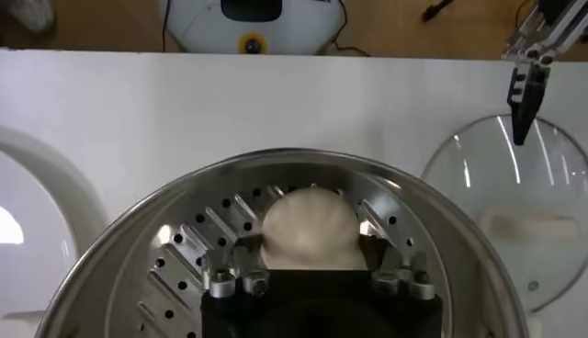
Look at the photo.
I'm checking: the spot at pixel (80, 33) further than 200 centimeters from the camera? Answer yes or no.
no
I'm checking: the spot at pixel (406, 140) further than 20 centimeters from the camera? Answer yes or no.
yes
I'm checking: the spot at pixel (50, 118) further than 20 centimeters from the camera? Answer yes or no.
yes
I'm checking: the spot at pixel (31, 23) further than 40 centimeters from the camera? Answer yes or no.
yes
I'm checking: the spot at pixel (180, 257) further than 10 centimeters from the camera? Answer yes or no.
yes
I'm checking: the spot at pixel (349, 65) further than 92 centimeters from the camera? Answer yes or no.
no
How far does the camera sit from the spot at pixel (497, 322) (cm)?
20.8 centimeters
